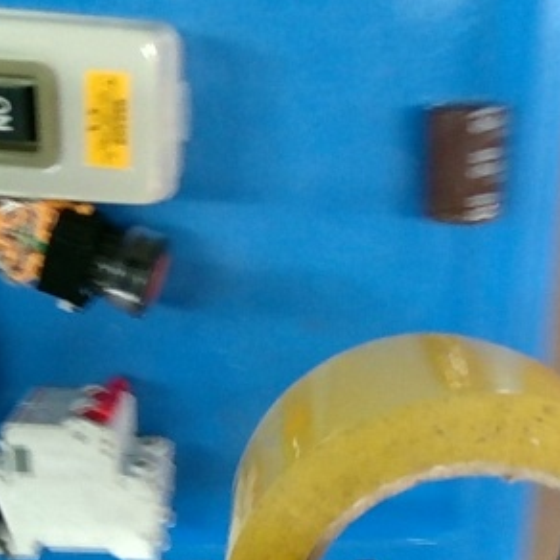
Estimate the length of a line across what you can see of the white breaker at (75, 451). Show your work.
Real size ~ 7.0 cm
Edge pixels: (75, 390), (75, 551)
Size in pixels = 551 - 390 = 161 px
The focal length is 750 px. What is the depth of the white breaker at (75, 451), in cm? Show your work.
Distance from the camera = focal length * real size / size in pixels = 750 * 7.0 / 161 = 32.6 cm
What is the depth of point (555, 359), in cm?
33.2
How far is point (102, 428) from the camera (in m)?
0.303
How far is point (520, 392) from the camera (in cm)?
12.5
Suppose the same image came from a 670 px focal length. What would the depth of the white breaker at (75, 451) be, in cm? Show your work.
Distance from the camera = focal length * real size / size in pixels = 670 * 7.0 / 161 = 29.1 cm
